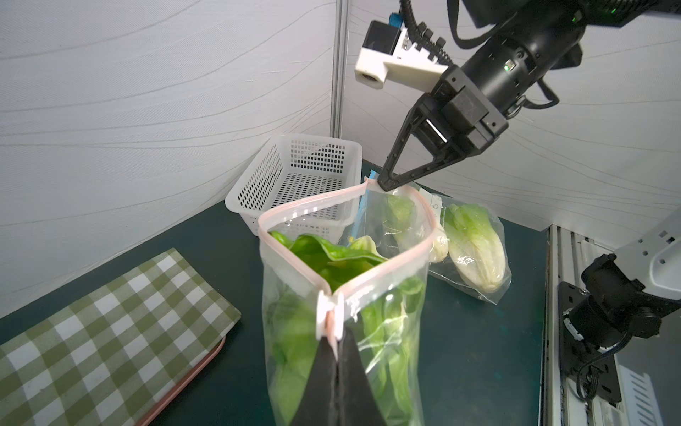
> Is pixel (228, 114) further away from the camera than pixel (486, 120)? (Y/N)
Y
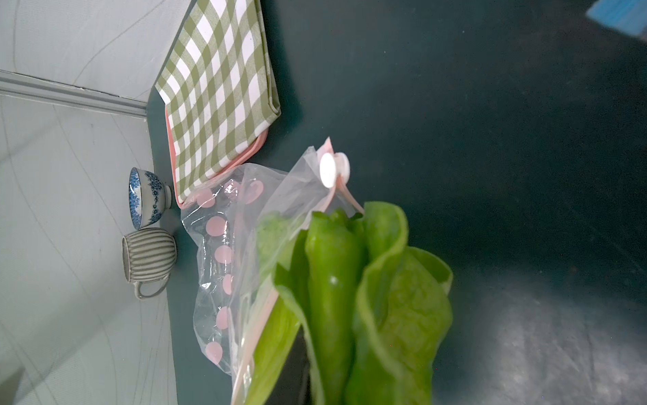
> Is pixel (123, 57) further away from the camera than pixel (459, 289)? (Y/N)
Y
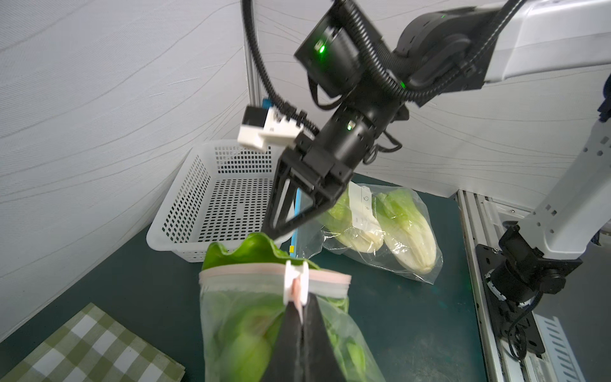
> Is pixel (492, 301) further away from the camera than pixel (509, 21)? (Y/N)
Y
